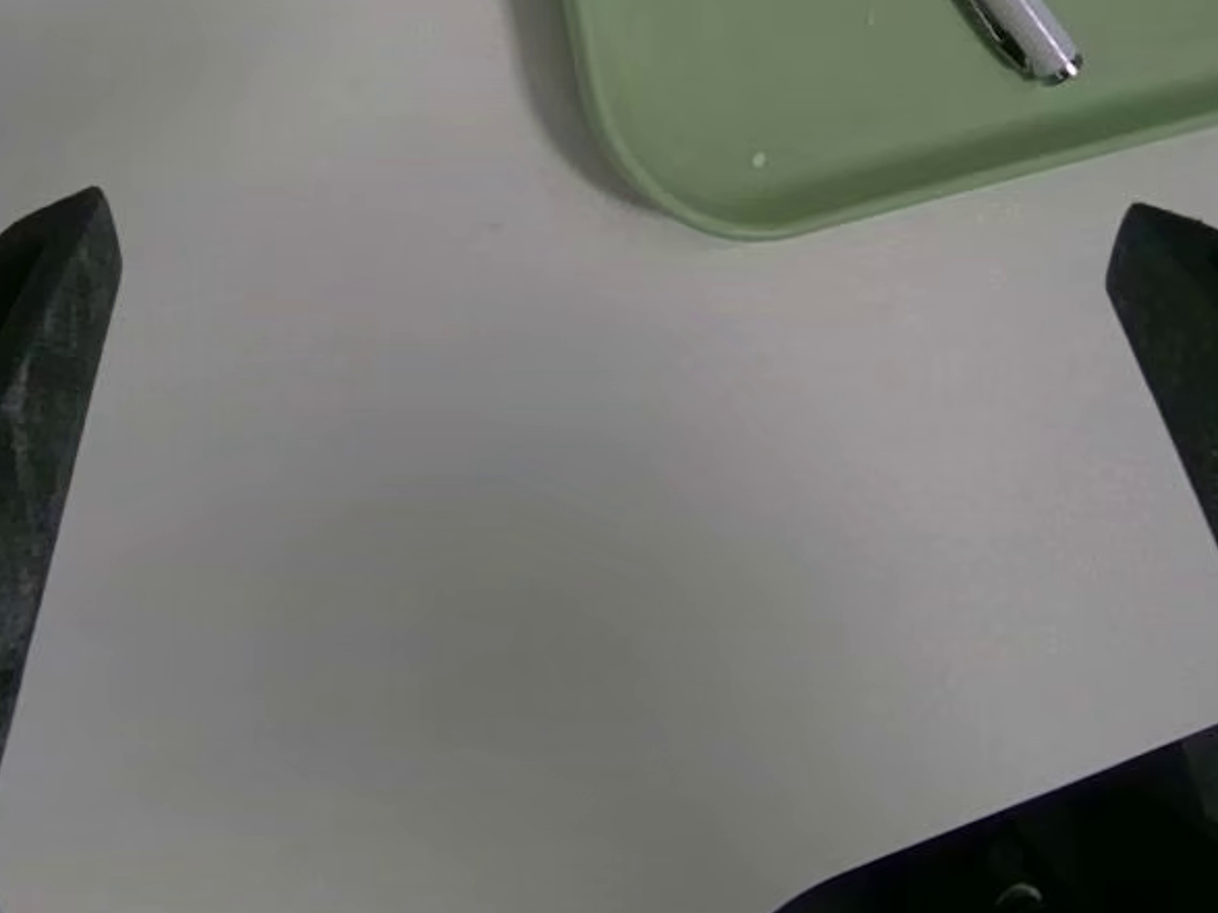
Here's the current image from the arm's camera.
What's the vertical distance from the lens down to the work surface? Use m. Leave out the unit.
0.231
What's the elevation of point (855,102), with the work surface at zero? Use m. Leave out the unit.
0.000
